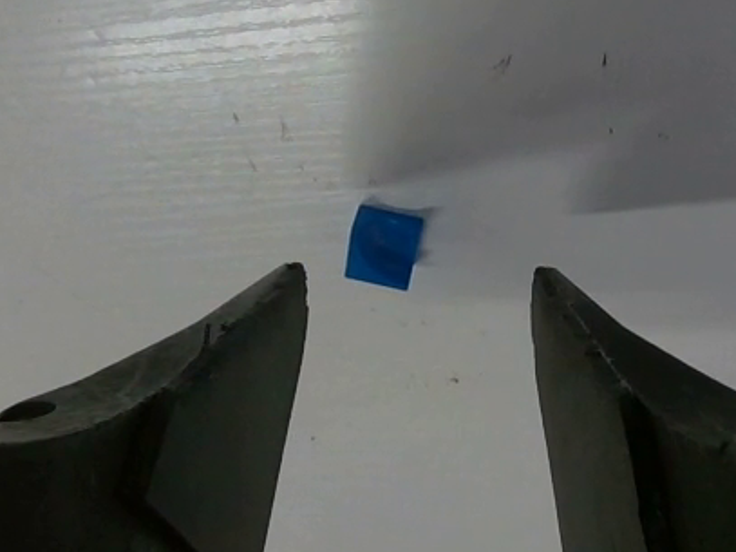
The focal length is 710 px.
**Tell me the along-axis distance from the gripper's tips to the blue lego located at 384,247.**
17 mm.

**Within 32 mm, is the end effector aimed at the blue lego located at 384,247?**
Yep.

